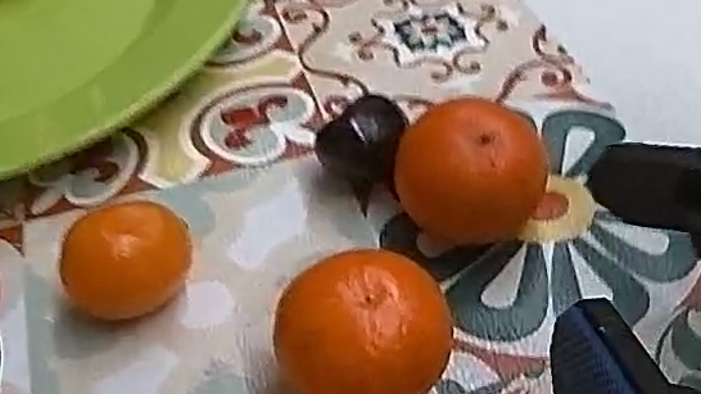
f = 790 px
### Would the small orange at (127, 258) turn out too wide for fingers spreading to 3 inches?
No

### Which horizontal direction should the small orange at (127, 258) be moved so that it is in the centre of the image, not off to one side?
right

